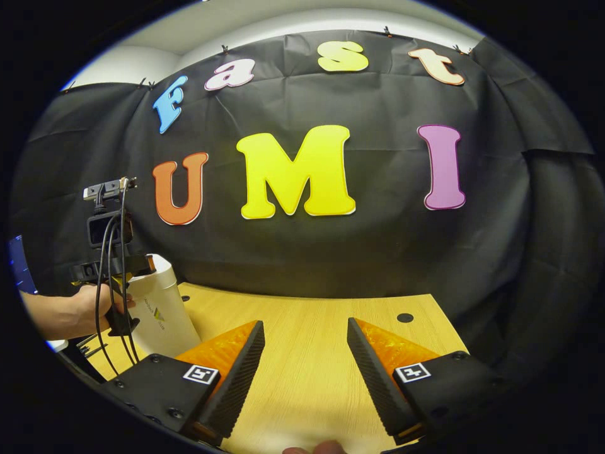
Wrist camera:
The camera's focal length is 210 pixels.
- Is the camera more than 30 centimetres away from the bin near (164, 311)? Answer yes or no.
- yes
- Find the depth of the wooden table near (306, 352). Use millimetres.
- around 429 millimetres
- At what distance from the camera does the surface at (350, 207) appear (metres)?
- around 0.583 metres
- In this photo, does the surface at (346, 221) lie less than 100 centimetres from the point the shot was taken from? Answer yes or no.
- yes
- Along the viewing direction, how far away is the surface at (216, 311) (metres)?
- around 0.619 metres
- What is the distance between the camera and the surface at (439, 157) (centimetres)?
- around 48.7 centimetres
